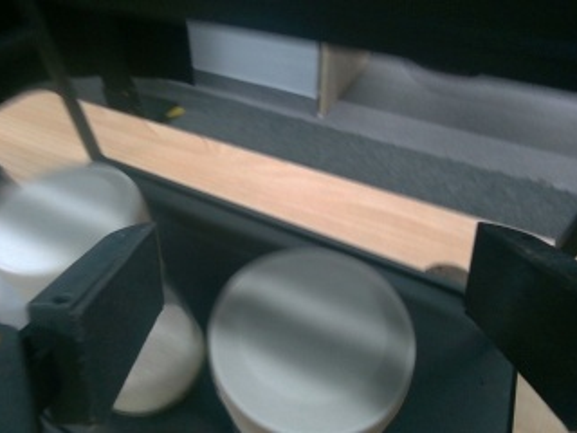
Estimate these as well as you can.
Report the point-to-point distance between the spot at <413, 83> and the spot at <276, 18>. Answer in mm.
1913
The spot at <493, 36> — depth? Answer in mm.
163
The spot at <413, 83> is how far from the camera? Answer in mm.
1921
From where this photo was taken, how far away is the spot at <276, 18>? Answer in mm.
194
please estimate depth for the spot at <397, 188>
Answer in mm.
1362
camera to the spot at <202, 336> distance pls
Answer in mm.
242
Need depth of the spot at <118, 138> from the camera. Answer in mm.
439
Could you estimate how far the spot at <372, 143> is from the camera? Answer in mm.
1556
